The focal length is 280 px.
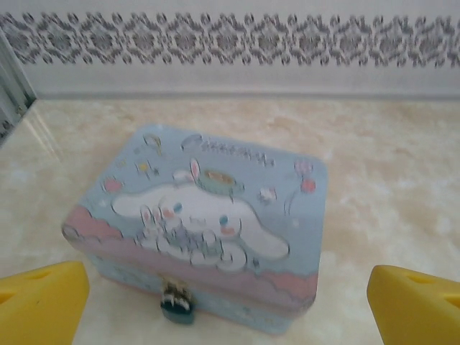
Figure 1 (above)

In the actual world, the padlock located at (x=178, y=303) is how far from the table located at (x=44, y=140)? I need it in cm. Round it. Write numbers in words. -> Twenty-nine centimetres.
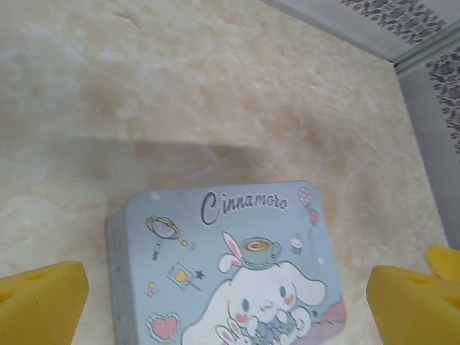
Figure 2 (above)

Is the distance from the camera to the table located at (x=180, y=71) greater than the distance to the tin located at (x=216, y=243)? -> Yep.
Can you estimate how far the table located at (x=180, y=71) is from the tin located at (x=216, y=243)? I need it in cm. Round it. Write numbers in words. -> Twenty centimetres.
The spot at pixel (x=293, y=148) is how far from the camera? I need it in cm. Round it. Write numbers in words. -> Thirty-seven centimetres.
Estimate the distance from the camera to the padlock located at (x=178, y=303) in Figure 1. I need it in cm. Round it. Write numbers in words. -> Twenty centimetres.
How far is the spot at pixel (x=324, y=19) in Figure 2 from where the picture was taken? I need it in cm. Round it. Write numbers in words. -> Fifty-two centimetres.
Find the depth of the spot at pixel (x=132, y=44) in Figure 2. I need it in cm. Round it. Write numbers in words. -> Twenty-nine centimetres.
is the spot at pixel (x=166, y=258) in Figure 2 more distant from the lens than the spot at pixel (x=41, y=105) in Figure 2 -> Nope.
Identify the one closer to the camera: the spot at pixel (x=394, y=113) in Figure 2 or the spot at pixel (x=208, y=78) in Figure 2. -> The spot at pixel (x=208, y=78) in Figure 2.
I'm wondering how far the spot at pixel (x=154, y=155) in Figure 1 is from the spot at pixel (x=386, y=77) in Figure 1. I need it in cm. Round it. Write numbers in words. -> Forty centimetres.
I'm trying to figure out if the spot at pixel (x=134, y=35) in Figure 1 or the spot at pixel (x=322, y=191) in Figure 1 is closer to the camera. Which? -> The spot at pixel (x=322, y=191) in Figure 1.
